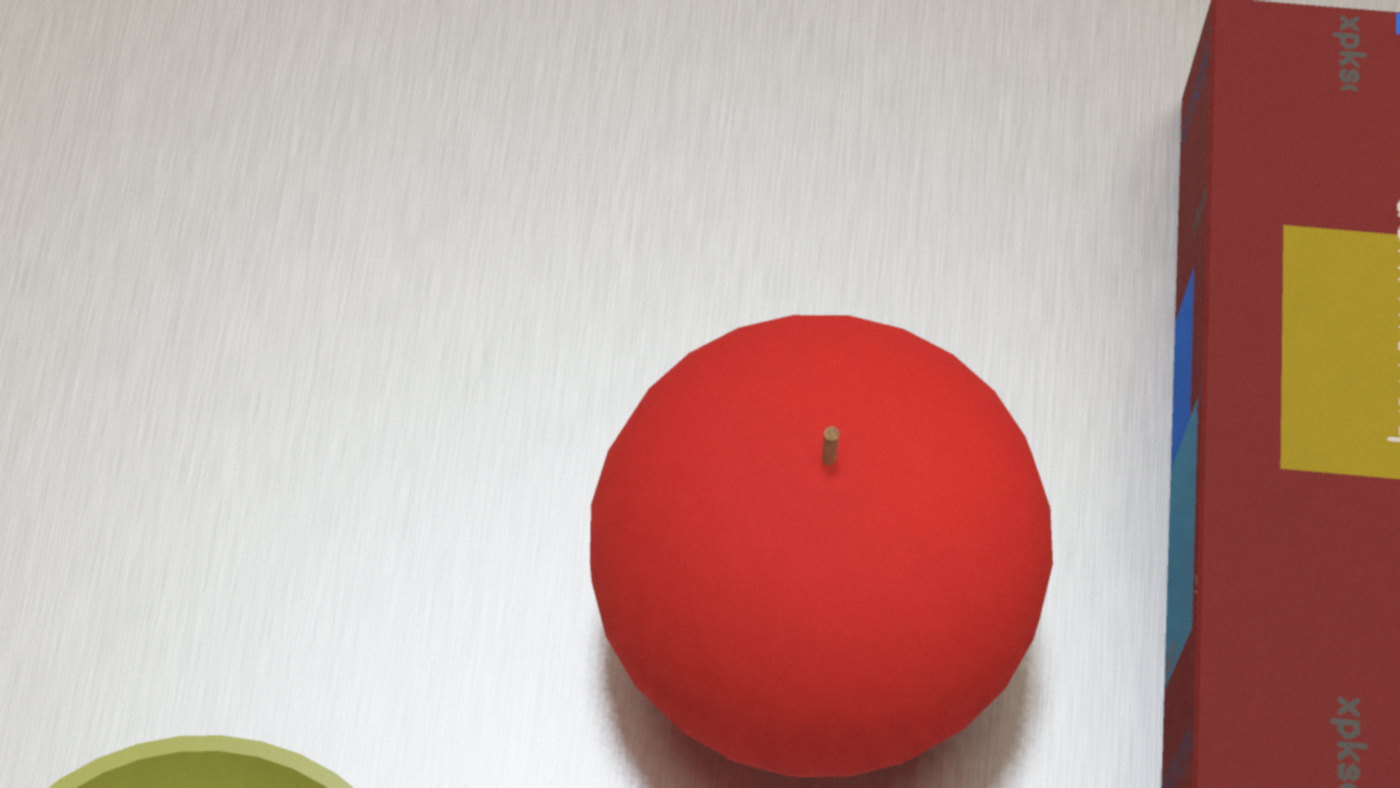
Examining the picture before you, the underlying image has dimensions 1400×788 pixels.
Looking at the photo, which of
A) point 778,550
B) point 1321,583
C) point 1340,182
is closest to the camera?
point 778,550

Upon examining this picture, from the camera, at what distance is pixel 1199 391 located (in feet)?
1.771

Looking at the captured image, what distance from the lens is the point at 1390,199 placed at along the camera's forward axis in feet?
1.813

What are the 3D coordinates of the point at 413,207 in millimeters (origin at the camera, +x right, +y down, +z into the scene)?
(-58, -38, 597)

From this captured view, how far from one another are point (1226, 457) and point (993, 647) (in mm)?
63

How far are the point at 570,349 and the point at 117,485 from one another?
9.3 centimetres

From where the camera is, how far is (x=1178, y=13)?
2.026 feet

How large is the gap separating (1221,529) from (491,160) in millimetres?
173

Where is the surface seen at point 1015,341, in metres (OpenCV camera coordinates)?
(0.063, -0.010, 0.585)

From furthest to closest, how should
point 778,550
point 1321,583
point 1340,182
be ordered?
point 1340,182, point 1321,583, point 778,550

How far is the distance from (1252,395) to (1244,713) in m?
0.061

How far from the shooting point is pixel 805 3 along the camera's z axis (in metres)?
0.618

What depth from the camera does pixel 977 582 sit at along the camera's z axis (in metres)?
0.493

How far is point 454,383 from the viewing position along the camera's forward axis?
58.0cm

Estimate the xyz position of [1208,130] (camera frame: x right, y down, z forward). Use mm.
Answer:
(97, -50, 560)

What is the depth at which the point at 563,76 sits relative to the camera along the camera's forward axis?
610 millimetres

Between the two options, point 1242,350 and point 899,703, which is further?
point 1242,350

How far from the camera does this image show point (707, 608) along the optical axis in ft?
1.610

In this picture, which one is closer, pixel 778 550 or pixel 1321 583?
pixel 778 550

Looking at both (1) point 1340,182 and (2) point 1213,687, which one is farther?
(1) point 1340,182

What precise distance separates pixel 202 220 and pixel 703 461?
0.151m

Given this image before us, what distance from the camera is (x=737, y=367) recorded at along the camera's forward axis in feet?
1.655

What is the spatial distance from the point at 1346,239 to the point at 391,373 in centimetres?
18.7
